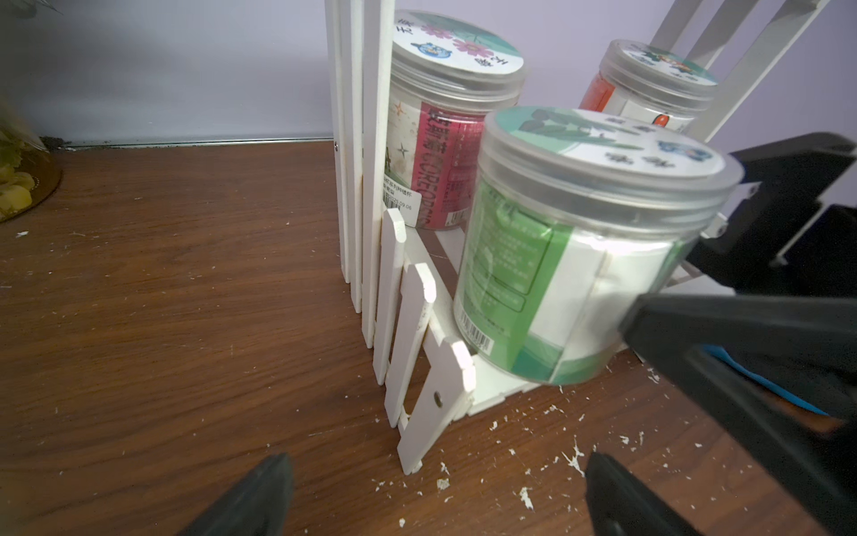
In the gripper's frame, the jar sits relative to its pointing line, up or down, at 6.0 centimeters up.
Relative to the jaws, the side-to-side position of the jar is 4.4 centimeters to the right.
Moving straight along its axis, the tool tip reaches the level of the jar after 2.2 centimeters.
